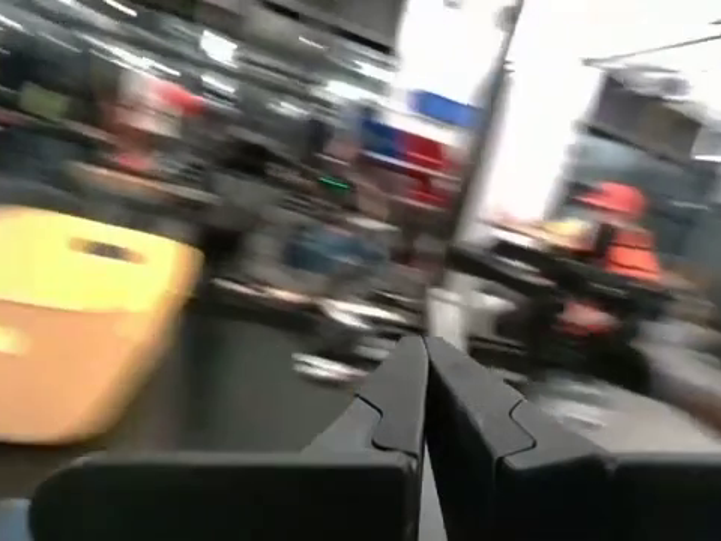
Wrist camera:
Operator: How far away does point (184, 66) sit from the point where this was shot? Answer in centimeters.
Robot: 395 cm, roughly.
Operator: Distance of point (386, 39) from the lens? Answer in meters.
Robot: 4.11 m or so.
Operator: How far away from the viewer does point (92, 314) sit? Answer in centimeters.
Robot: 38 cm, roughly.
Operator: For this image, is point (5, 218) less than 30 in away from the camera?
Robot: Yes
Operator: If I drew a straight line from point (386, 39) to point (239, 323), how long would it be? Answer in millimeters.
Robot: My estimate is 3974 mm.
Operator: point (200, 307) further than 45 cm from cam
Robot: Yes
